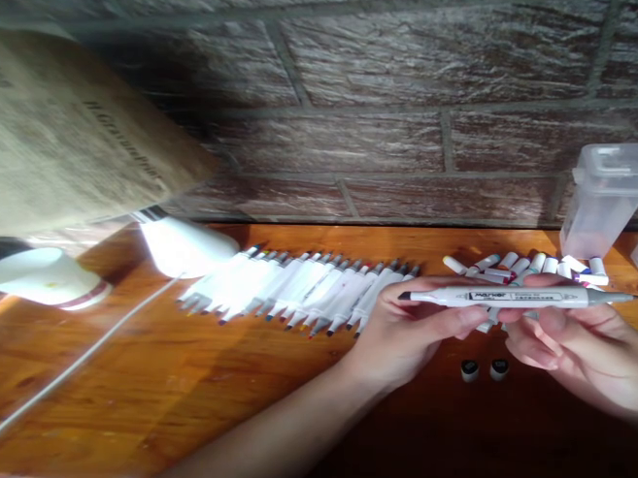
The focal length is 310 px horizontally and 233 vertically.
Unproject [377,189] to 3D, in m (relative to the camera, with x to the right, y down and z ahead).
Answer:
(0.081, -0.097, 0.453)

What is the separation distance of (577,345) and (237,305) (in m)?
0.36

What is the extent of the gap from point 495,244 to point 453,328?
0.913 ft

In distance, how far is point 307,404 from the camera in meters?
0.22

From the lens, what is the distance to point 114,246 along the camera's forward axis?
24.22 inches

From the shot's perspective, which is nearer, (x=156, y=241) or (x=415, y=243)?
(x=415, y=243)

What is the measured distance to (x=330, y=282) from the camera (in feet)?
1.32

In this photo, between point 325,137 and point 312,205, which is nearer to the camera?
point 325,137

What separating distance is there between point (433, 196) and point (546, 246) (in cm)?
18.5

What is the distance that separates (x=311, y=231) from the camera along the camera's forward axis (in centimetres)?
52.7

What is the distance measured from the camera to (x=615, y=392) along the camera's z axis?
0.13 metres

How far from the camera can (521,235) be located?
373 millimetres

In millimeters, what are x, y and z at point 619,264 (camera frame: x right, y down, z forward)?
(351, 42, 277)

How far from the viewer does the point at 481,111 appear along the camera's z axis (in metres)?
0.30

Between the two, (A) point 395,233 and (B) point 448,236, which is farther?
(A) point 395,233

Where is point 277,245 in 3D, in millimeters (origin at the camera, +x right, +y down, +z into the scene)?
(-55, 12, 518)

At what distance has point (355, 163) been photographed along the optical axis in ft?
1.40

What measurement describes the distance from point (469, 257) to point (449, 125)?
8.56 inches

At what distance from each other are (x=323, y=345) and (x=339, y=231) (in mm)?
235

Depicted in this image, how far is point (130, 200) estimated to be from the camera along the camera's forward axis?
353 millimetres

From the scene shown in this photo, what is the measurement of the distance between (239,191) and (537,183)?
445 millimetres
